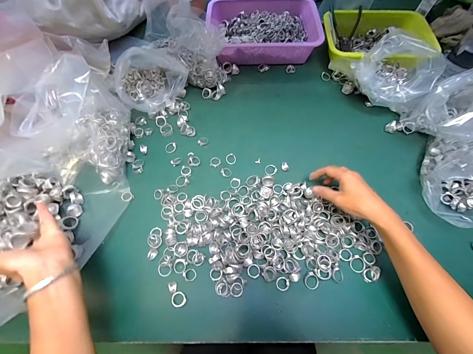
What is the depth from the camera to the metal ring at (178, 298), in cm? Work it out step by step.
Edges: (178, 291), (178, 308)
True span across the line of sight ≈ 2.8 cm
Apparent span = 308 − 291 = 17 px
Focal length ≈ 230 px
Depth = focal length × true span ÷ apparent span = 230 × 2.8 ÷ 17 = 37.9 cm
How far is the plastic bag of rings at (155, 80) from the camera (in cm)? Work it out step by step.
Edges: (113, 77), (187, 77)
True span across the line of sight ≈ 17.3 cm
Apparent span = 187 − 113 = 74 px
Depth = focal length × true span ÷ apparent span = 230 × 17.3 ÷ 74 = 53.8 cm
